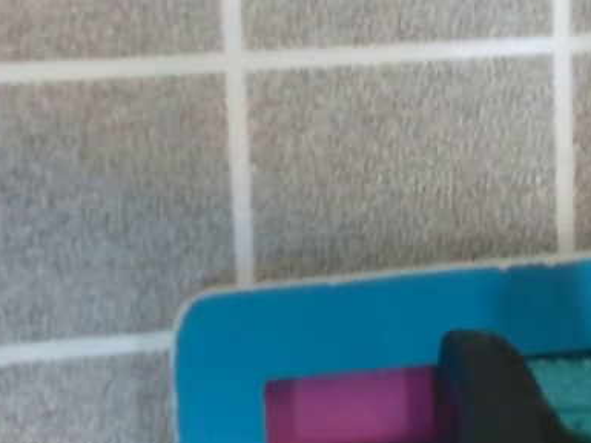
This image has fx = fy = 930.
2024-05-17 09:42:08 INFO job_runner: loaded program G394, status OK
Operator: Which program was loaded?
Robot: The program loaded was G394.
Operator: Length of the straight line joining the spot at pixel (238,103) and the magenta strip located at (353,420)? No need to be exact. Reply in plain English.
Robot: The Euclidean distance from the spot at pixel (238,103) to the magenta strip located at (353,420) measures 0.05 m.
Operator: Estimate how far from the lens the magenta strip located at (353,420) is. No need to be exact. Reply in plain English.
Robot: The z-distance from the camera to the magenta strip located at (353,420) is 0.13 m.
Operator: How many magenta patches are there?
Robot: Just one
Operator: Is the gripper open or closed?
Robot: Can't tell from this view
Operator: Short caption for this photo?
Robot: Blue-bordered object on a grey grid surface
